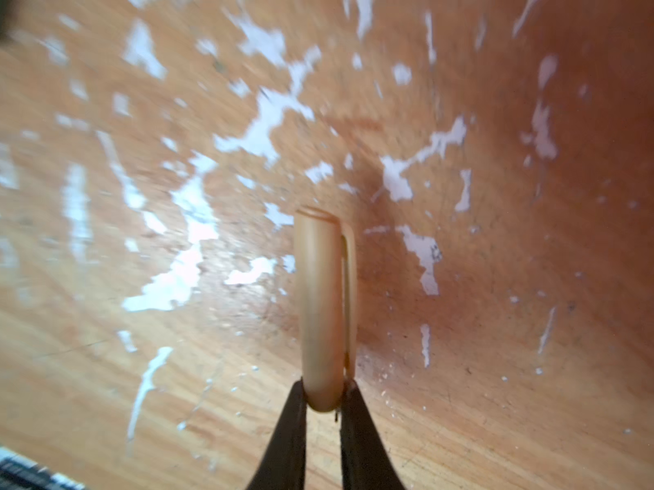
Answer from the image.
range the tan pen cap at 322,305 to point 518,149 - 0.093m.
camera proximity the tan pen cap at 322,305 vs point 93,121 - The tan pen cap at 322,305.
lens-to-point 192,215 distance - 0.111m.
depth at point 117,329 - 0.121m.
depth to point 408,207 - 0.109m.
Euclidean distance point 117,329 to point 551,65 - 0.199m.
